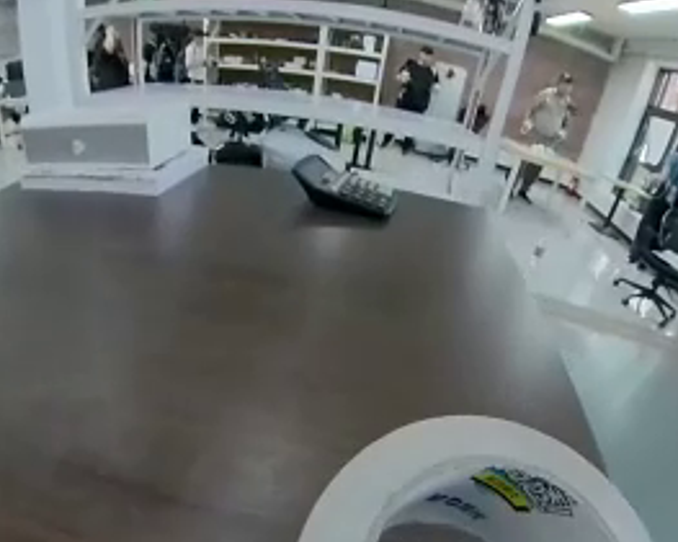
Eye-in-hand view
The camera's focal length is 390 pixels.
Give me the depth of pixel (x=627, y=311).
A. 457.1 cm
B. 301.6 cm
B.
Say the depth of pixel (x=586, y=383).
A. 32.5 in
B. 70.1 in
B.
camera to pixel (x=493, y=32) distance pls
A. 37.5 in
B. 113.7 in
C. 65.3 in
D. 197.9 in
C.
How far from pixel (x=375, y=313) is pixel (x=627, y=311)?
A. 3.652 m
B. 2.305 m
A.
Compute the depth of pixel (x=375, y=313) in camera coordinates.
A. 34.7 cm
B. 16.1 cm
A.
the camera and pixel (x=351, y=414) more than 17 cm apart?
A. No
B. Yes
B.
